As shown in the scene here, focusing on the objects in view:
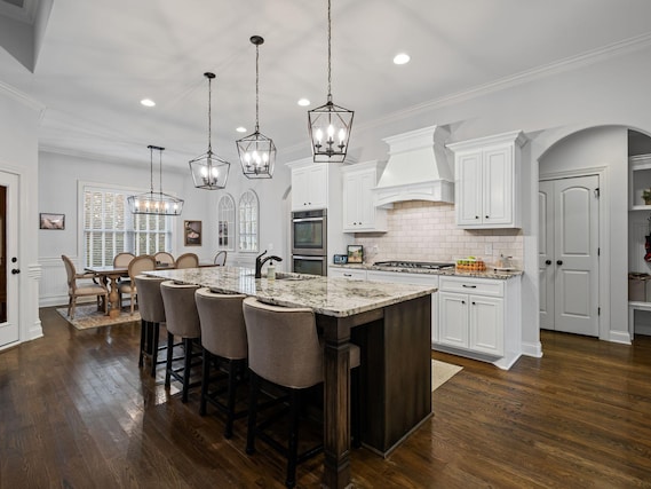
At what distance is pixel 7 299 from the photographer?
13.1 ft

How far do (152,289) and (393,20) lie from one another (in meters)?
3.10

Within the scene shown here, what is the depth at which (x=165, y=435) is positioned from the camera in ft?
7.40

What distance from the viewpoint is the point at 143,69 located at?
3.58m

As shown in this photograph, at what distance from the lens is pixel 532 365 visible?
3.61 metres

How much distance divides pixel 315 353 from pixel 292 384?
0.68 feet

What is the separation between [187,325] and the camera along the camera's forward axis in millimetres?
2695

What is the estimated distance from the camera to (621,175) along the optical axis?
4.39 metres

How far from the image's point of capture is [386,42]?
10.4ft

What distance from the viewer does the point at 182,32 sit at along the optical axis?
296 centimetres

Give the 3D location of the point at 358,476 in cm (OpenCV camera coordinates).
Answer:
(18, 129, 192)

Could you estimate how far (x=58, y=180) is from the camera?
675 cm

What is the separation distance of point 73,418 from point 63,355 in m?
1.69

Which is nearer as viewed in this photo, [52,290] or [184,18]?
[184,18]

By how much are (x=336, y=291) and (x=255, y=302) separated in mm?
629

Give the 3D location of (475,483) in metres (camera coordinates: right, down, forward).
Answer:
(0.80, 1.28, 1.88)

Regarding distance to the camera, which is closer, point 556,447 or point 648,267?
point 556,447

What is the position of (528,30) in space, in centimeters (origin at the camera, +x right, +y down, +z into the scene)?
(174, -185, 305)

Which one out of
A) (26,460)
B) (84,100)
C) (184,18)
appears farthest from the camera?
(84,100)

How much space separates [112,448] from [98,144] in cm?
606

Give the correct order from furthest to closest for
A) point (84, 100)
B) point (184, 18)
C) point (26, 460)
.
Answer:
point (84, 100) → point (184, 18) → point (26, 460)

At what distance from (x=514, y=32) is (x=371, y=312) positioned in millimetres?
2839

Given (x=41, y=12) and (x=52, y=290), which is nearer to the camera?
(x=41, y=12)
